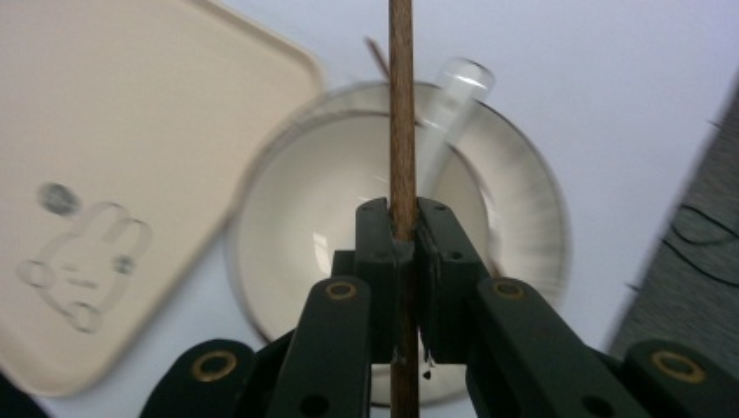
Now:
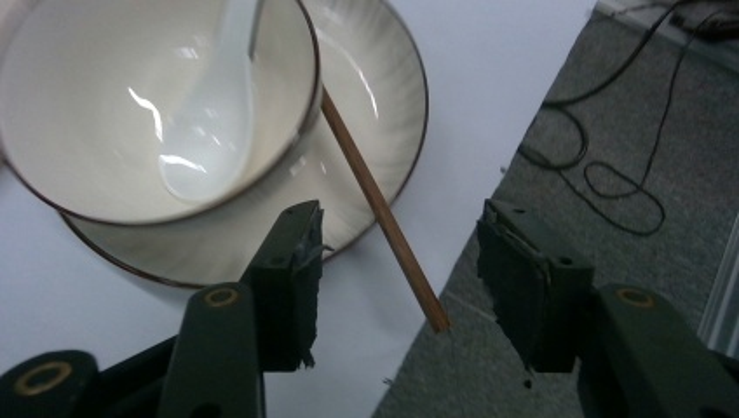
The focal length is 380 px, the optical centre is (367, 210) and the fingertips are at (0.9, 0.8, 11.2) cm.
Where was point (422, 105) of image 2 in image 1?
[560, 234]
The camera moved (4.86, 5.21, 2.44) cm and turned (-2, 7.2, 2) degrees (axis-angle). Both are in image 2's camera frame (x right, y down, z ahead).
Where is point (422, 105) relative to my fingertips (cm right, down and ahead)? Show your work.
Same point in image 1: (560, 234)
Lens distortion: small
Without the rotation = (560, 234) rotated by (2, -7.2, -2) degrees = (504, 214)
Disparity in y = 214 - 105 = 109 px
Pixels from centre = 214 - 210 = 4 px
Depth = (focal length · move down - pixels from centre · move ahead) / disparity = (380 · 5.21 - 4 · 2.44) / 109 = (1979.8 - 9.76) / 109 = 1970.04 / 109 = 18.1 cm
Right of the camera = (x - centre x) · depth / focal length = (422 - 367) · 18.1 / 380 = 2.6 cm
Down from the camera = (y - centre y) · depth / focal length = (105 - 210) · 18.1 / 380 = -5.0 cm
From the fingertips = (right, down, depth) - fingertips = (2.6, -5.0, 18.1) - (0.9, 0.8, 11.2) = (1.7, -5.8, 6.9) cm
If I closed now, would that point be between the fingertips? no
